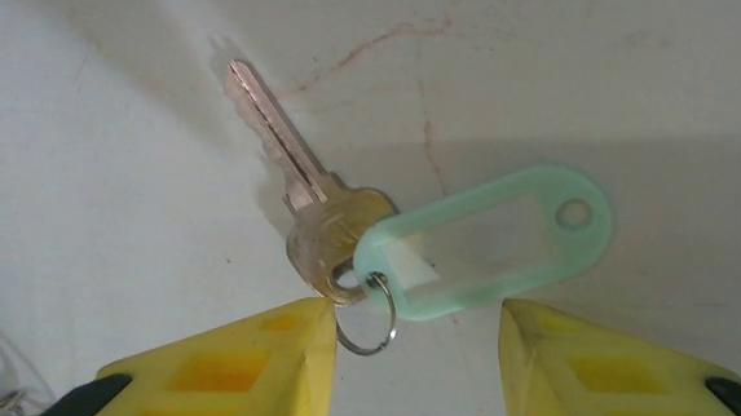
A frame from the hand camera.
[request] If the keys located at (311, 199) were mistakenly moved to exactly where the mint-green tag located at (493, 240) is, would it shift to the left or right?
[reply] right
[request] Is it false or true that the mint-green tag located at (493, 240) lies on the side of the keys located at (311, 199) opposite the left?
[reply] true
